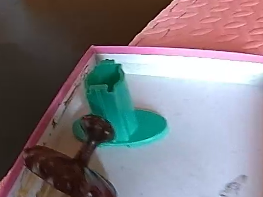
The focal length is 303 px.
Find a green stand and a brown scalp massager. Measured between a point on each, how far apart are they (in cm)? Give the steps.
Green stand: pixel (115, 107), depth ≈ 20.2 cm
Brown scalp massager: pixel (71, 181), depth ≈ 15.9 cm
Offset across the image ≈ 4.8 cm
Depth offset = 20.2 − 15.9 = 4.3 cm
Straight-line distance = √(offset across the image² + depth offset²) = √(4.8² + 4.3²) = 6.4 cm
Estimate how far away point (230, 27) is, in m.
0.313
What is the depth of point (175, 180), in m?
0.201
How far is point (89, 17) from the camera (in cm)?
46.6
